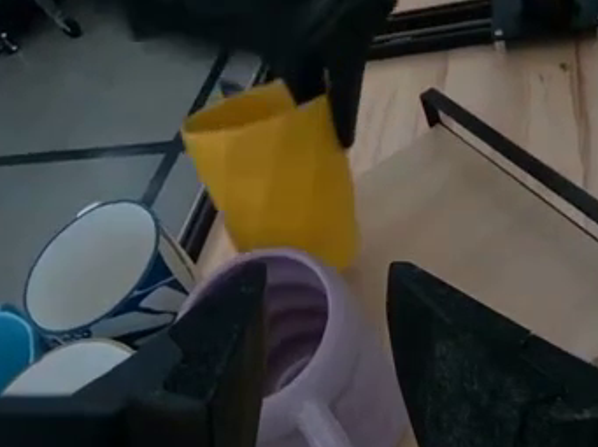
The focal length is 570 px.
Prompt: Starting from the current fingertip position, how should the arm move in the gripper frame to reach the lilac mug at (x=290, y=356) in inches?
Response: left: 0.3, then down: 4.7, then forward: 5.7

